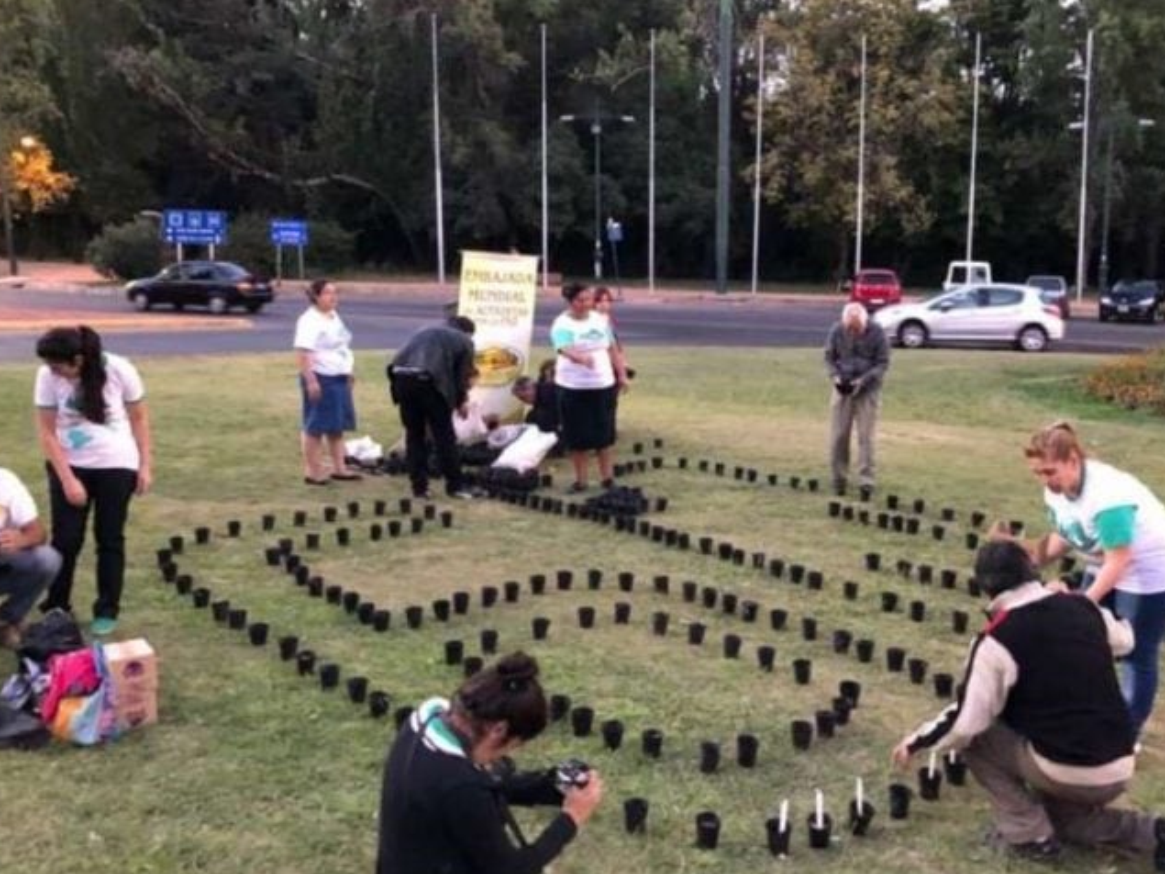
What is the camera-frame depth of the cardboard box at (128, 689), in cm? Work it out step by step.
Edge pixels: (129, 639), (137, 728)
Physical size parallel to the image plane ~ 38.0 cm
Apparent size = sqrt((137 - 129)**2 + (728 - 639)**2) = 89 px
Focal length ~ 1290 px
Depth = focal length * physical size / apparent size = 1290 * 38.0 / 89 = 550.8 cm
